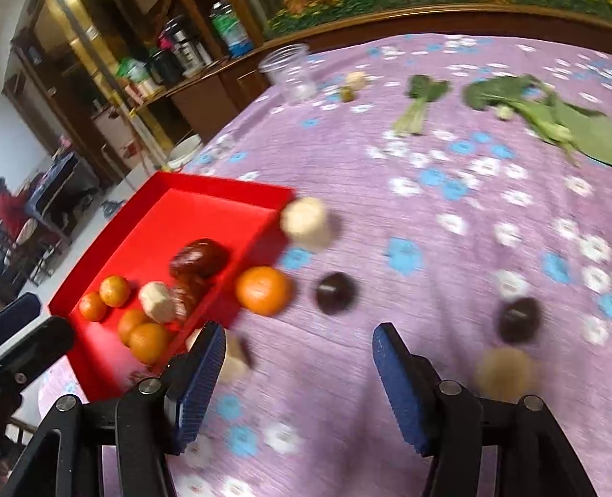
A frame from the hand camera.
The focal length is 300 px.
Out of the tray at (224, 197) and the orange at (263, 290), which is closer in?
=> The orange is in front.
Could you work out the distance between the orange at (263, 290) and the tray at (224, 197)?
=> Around 156 millimeters.
Quick one: pixel (206, 154) or pixel (216, 343), which is farther out from the camera?
=> Pixel (206, 154) is deeper.
Which of pixel (316, 304) and pixel (130, 88) is at the greater distance from the camera?
=> Pixel (130, 88), by depth.
How far off is pixel (247, 340) from whoever took this picture?
=> 200 millimeters, roughly.
Find the distance between pixel (162, 180) and the camera.
=> About 368 millimeters from the camera.
Is the camera more than 110 millimeters away from pixel (235, 283)? Yes or no?
=> yes
How far is it from pixel (316, 304) over to pixel (130, 88)?
=> 2114 millimeters or so.
